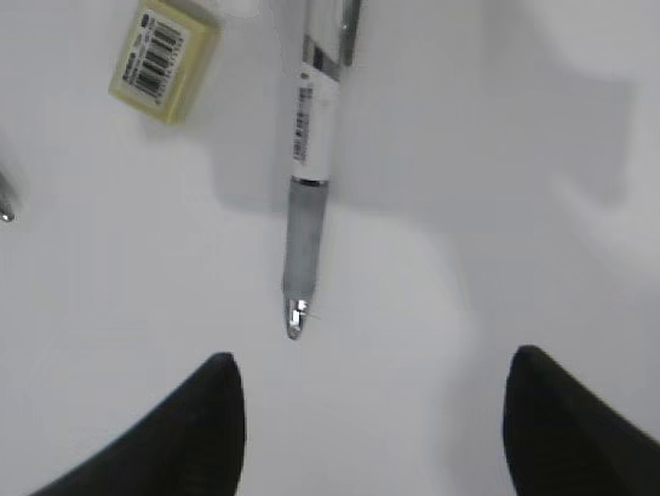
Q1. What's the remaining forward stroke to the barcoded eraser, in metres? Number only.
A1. 0.082

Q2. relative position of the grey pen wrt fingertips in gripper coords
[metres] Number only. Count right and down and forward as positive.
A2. (-0.018, -0.026, +0.075)

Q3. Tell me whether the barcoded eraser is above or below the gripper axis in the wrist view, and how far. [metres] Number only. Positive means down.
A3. -0.057

